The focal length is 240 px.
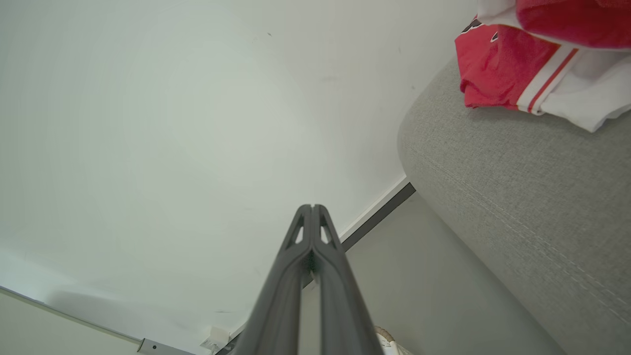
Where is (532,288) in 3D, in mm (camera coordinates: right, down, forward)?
(169, 85, 178)

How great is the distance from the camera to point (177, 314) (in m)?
0.864

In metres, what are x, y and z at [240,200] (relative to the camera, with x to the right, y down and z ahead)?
(-0.204, 0.065, 0.676)

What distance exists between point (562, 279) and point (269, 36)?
22.43 inches

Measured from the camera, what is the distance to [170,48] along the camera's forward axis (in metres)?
0.498

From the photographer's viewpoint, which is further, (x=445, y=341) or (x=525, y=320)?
(x=445, y=341)

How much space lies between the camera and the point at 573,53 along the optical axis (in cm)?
16.4

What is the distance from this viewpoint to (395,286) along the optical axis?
1.935ft

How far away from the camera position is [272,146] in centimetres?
61.4

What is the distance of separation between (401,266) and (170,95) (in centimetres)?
68.6

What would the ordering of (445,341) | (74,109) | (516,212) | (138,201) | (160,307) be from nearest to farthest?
(516,212)
(445,341)
(74,109)
(138,201)
(160,307)

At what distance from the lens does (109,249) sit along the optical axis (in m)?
0.712

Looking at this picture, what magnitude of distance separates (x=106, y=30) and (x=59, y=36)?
0.100m

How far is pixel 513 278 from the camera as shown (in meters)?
0.198

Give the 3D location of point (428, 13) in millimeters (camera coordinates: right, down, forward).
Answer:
(247, -355, 508)

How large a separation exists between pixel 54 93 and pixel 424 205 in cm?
93.3

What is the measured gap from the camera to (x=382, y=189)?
70.8 cm

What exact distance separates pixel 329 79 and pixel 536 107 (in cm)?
43.3

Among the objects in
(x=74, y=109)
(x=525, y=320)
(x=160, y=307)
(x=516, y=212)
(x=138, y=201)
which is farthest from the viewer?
(x=160, y=307)

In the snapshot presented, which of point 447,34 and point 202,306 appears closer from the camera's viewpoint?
point 447,34

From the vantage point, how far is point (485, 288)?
0.436 m

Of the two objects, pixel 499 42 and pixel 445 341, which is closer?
pixel 499 42

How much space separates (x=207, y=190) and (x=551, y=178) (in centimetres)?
66.9
